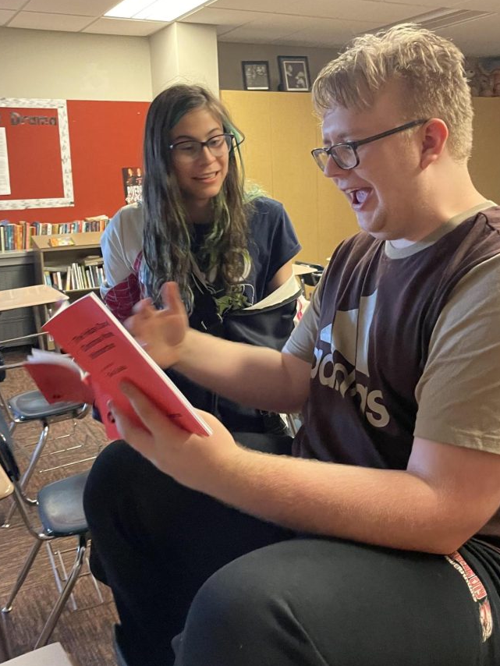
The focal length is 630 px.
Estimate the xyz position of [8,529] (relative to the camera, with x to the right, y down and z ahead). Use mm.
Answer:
(-967, 787, 2579)

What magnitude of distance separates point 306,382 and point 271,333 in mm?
446

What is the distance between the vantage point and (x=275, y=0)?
4.83m

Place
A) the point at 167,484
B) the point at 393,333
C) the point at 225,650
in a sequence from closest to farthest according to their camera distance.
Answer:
1. the point at 225,650
2. the point at 393,333
3. the point at 167,484

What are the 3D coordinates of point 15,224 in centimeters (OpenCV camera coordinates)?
(-206, -96, 548)

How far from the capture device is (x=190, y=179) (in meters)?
1.76

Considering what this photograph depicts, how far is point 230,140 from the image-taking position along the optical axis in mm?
1799

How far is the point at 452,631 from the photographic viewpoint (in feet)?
2.56

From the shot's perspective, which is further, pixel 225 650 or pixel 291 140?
pixel 291 140

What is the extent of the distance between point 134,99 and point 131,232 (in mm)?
4460

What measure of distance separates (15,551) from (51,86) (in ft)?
14.4

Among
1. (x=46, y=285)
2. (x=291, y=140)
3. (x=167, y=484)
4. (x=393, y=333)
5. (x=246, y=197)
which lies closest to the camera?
(x=393, y=333)

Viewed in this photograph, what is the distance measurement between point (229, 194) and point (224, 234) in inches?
5.1

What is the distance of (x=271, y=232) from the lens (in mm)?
1873

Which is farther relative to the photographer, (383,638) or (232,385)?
(232,385)

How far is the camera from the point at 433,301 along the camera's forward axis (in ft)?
2.96

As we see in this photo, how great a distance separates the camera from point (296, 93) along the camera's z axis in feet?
20.7

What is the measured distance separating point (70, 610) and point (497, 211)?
70.5 inches

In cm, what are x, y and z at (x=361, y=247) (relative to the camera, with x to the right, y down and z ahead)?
(21, -16, 121)

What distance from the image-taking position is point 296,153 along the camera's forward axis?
6.31 meters

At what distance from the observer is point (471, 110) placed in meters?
1.00

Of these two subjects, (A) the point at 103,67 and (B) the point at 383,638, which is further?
(A) the point at 103,67

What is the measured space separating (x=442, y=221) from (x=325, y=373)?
333mm
